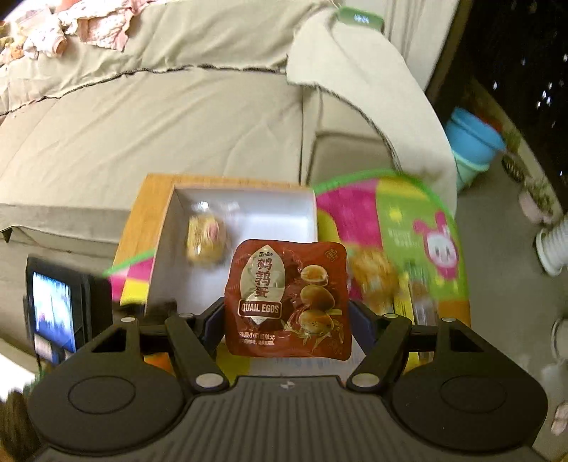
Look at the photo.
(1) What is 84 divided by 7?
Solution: 84 divided by 7 is 12.
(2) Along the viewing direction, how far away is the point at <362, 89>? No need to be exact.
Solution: 40 centimetres
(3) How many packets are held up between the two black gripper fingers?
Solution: One packet is held between the gripper fingers.
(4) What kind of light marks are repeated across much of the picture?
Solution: Rows of small, pale streaks of light, like reflections, appear across the picture.
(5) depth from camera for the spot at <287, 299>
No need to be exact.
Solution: 12 centimetres
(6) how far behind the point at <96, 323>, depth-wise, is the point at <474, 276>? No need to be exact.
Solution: 81 centimetres
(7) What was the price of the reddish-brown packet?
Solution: Can't tell from the photo.
